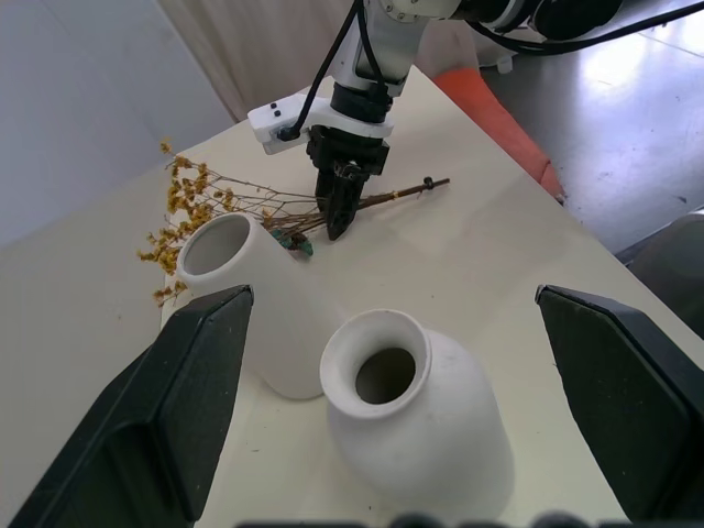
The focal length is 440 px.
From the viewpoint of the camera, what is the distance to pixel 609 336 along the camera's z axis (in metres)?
0.076

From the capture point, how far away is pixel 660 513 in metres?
0.065

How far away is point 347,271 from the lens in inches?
15.61

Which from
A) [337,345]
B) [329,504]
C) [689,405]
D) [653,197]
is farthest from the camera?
[653,197]

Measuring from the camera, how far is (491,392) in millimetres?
196

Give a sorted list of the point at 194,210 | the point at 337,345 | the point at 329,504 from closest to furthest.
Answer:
the point at 337,345
the point at 329,504
the point at 194,210

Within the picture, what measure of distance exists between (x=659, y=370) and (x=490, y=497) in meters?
0.198

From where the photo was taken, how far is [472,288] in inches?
13.05

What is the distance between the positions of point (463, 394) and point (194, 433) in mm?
134

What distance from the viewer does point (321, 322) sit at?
0.302 meters

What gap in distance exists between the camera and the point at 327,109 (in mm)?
358

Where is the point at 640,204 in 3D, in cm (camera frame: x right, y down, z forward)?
(71.1, -15.3, 104.9)

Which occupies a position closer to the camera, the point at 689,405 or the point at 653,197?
the point at 689,405

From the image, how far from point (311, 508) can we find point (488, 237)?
0.240 metres

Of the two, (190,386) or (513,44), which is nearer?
(190,386)

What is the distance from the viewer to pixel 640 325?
0.244 feet

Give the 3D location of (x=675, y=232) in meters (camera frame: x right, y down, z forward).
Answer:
(0.298, -0.031, 0.391)

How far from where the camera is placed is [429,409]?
0.555 ft

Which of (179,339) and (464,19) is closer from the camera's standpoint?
(179,339)

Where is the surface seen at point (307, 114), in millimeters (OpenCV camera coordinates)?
(-35, -123, 352)

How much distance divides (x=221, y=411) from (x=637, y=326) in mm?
76

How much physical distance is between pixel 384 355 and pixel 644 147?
128.0 cm

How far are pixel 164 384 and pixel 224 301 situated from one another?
0.081 ft
